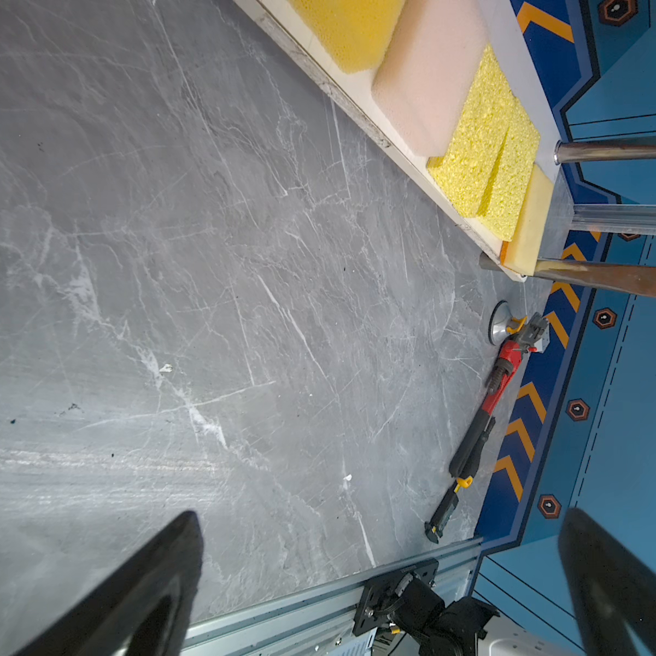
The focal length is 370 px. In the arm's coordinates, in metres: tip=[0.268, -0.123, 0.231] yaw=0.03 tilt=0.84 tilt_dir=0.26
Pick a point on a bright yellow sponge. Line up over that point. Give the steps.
Bright yellow sponge: pixel (353, 25)
Where the gripper would land: (124, 335)
Offset right in the picture ≈ 0.120 m
Offset up in the picture ≈ 0.168 m
Picture right, in the arm's axes = (cos(yaw), sin(yaw)) = (cos(0.03), sin(0.03)) = (1.000, 0.030)
Picture up, in the arm's axes = (-sin(yaw), cos(yaw)) = (-0.030, 1.000)
Move = offset right × picture right + offset up × picture up = 0.120 × (1.000, 0.030) + 0.168 × (-0.030, 1.000) = (0.115, 0.172) m
Target = tip + move = (0.268, -0.123) + (0.115, 0.172) = (0.383, 0.049) m
Distance to move = √(0.115² + 0.172²) = 0.207 m
Lined up already (within 0.02 m)? 0.207 ≥ 0.02, so no
